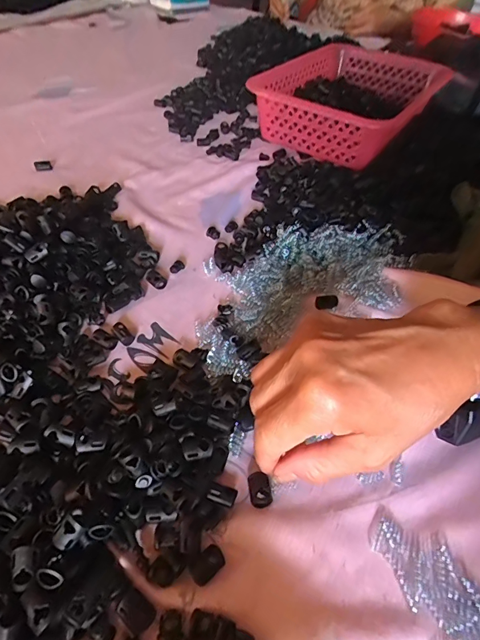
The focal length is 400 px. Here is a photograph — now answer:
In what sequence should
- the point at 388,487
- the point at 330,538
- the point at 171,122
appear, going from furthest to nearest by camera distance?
the point at 171,122, the point at 388,487, the point at 330,538

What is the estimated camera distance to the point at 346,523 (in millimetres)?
249

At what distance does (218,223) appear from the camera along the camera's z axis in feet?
1.458

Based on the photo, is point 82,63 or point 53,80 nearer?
point 53,80

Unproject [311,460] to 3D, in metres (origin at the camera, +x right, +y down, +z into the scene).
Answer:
(0.041, 0.079, 0.225)

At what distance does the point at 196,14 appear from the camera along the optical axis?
41.88 inches

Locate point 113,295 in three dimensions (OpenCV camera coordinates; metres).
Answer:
(-0.114, -0.022, 0.356)

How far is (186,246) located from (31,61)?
588 mm

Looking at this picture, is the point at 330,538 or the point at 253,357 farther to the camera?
the point at 253,357

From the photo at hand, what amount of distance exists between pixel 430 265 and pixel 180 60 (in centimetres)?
67.9

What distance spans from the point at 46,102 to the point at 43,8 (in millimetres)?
572

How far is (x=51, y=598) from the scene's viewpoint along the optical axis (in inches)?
8.02

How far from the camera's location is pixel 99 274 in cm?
36.0

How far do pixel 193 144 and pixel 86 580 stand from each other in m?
0.528

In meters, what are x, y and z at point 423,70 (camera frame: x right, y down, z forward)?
(0.282, -0.382, 0.607)

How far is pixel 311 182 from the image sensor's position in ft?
1.579

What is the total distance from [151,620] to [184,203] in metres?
0.401

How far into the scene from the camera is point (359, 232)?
0.423 meters

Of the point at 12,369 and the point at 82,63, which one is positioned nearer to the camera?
the point at 12,369

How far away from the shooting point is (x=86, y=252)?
364 mm

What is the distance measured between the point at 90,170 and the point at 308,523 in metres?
0.471

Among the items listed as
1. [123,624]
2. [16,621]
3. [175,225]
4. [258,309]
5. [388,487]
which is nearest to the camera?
[16,621]

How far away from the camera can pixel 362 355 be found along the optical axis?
206mm
